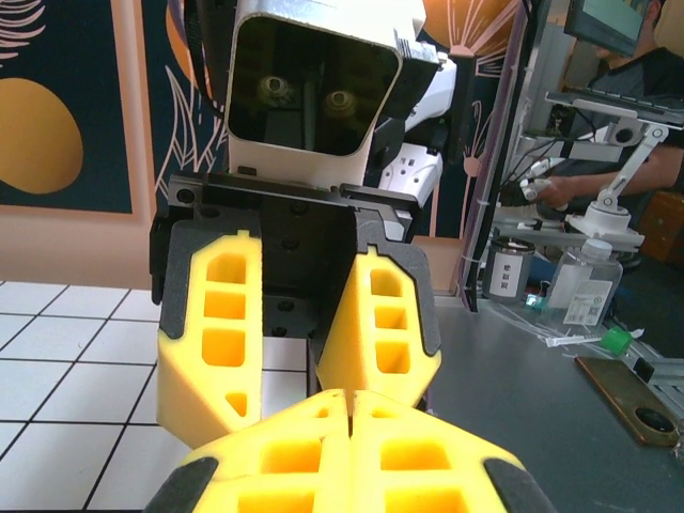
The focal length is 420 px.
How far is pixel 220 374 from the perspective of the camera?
0.332 ft

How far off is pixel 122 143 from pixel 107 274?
0.783ft

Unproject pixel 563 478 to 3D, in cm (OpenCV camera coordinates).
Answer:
(24.4, 23.9, 45.6)

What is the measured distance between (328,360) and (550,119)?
27.17 inches

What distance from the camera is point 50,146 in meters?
0.676

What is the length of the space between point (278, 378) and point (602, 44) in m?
0.617

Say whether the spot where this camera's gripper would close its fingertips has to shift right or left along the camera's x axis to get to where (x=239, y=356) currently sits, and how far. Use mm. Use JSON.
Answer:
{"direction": "left", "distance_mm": 28}

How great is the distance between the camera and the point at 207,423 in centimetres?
9.9

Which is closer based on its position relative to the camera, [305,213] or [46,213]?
[305,213]

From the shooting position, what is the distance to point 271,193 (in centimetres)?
14.4

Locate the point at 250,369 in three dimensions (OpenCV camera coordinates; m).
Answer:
(-0.022, 0.027, 0.104)

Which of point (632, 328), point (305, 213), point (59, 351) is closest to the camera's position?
point (305, 213)

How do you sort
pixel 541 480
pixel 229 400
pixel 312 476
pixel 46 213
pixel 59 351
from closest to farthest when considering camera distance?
pixel 312 476, pixel 229 400, pixel 541 480, pixel 59 351, pixel 46 213

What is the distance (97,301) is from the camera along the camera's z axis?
0.668m

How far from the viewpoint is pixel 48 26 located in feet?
1.992

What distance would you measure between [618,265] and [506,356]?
0.806ft

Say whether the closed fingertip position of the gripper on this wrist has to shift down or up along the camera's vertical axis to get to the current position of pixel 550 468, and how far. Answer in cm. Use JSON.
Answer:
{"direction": "down", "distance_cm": 19.9}

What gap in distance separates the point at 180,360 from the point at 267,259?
66 millimetres

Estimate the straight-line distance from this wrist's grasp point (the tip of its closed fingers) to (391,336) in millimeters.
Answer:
35

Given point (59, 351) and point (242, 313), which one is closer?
point (242, 313)

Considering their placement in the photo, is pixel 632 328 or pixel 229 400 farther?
pixel 632 328

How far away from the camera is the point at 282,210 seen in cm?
14.8

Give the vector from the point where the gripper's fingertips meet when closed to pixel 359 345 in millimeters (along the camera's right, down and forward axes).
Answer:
(4, -9, 28)

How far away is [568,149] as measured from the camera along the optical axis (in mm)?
711

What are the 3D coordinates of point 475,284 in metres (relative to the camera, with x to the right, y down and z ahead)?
(0.250, 0.048, 0.780)

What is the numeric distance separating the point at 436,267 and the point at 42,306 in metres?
0.665

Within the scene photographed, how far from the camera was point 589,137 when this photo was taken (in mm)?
720
